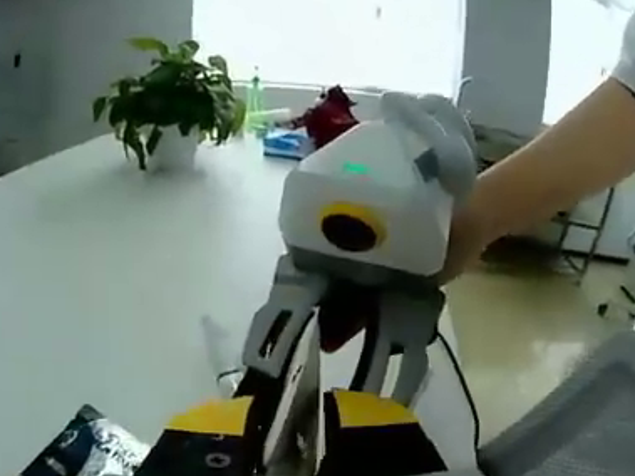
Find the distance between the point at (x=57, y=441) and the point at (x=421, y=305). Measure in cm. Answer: Estimated: 29.5 centimetres.
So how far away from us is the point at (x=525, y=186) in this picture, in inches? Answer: Somewhere near 8.6 inches.
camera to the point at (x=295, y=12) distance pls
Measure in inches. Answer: Around 77.0 inches.
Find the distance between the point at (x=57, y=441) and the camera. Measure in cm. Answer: About 19.6 centimetres from the camera.
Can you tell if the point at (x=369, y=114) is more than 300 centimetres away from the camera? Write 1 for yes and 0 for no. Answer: 0
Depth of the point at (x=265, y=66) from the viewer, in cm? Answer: It's roughly 214.3 centimetres from the lens.
